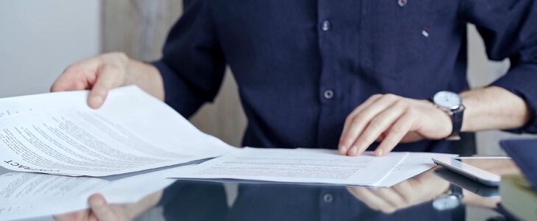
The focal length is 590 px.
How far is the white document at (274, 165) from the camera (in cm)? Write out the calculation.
Edge pixels: (171, 177), (407, 153)
True span across the line of sight ≈ 24.6 cm
Apparent span = √((407 − 171)² + (177 − 153)²) = 237 px
Depth = focal length × true span / apparent span = 590 × 24.6 / 237 = 61.2 cm
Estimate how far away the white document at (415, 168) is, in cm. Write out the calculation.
Edge pixels: (373, 186), (445, 153)
True span across the line of sight ≈ 8.1 cm
Apparent span = √((445 − 373)² + (186 − 153)²) = 79 px
Depth = focal length × true span / apparent span = 590 × 8.1 / 79 = 60.5 cm
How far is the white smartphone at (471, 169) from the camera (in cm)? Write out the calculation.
Edge pixels: (431, 158), (510, 158)
True span across the line of sight ≈ 7.2 cm
Apparent span = 510 − 431 = 79 px
Depth = focal length × true span / apparent span = 590 × 7.2 / 79 = 53.8 cm
